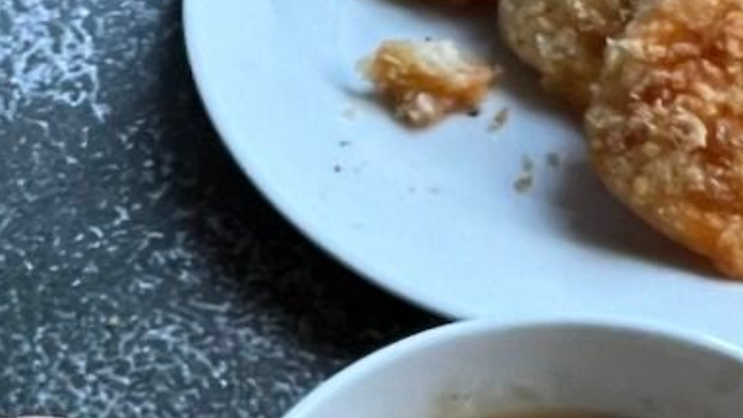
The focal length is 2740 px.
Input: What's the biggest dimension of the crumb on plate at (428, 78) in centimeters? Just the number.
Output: 2.4
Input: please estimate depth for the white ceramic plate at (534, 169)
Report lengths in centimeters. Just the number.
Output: 49.2
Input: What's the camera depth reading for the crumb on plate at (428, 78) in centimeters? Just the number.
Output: 49.6
